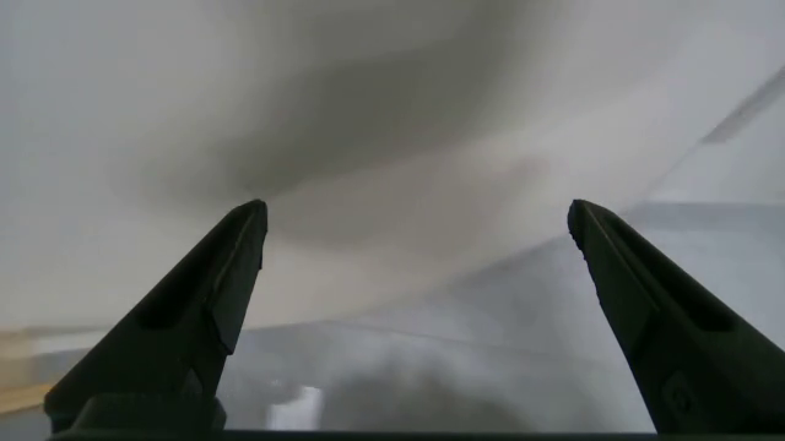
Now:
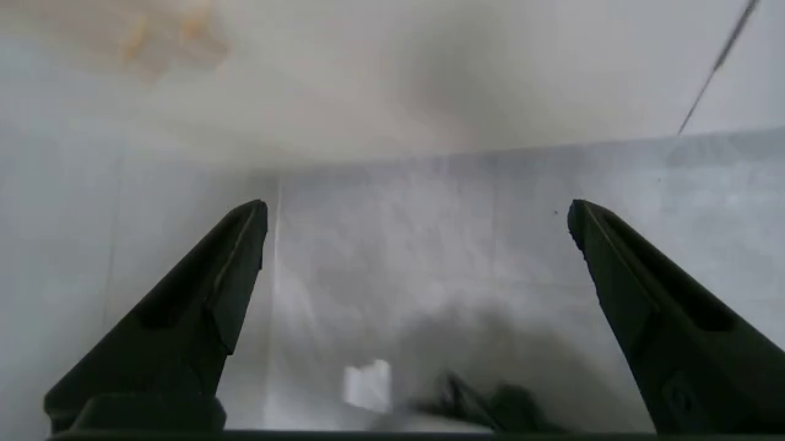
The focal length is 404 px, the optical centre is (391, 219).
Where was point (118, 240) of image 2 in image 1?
out of view
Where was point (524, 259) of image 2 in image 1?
[474, 313]
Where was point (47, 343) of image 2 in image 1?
out of view
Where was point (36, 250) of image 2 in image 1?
out of view
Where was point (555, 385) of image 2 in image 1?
out of view
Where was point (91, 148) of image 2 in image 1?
out of view
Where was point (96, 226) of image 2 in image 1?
out of view
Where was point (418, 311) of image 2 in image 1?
[353, 364]
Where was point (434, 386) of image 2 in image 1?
out of view
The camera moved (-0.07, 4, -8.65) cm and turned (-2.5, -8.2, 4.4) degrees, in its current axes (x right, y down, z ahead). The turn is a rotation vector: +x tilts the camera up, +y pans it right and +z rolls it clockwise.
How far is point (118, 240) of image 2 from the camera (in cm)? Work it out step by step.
In image 1: out of view, so can't triangulate
Depth by eye ≈ 70.2 cm
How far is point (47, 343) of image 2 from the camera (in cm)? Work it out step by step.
In image 1: out of view, so can't triangulate
Depth by eye ≈ 62.2 cm
